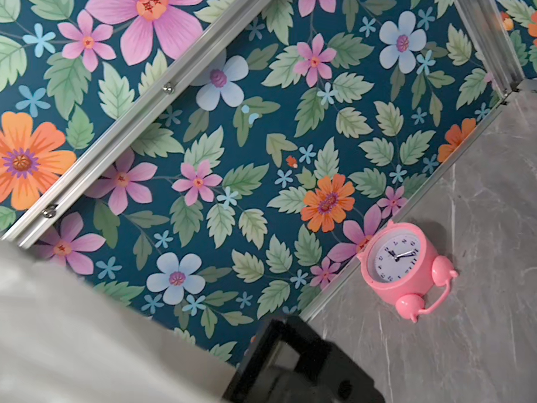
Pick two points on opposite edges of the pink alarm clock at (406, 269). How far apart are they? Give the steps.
Actual size: about 9.5 cm
Edge pixels: (380, 296), (431, 245)
Size in pixels = sqrt((431 - 380)^2 + (296 - 245)^2) = 72 px
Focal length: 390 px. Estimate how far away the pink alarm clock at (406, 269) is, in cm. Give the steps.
Depth = focal length * actual size / size in pixels = 390 * 9.5 / 72 = 51.5 cm
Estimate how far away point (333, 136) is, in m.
0.646
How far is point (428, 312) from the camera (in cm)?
51.8
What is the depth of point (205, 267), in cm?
64.2
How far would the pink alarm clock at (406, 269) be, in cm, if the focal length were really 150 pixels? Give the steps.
Depth = focal length * actual size / size in pixels = 150 * 9.5 / 72 = 19.8 cm
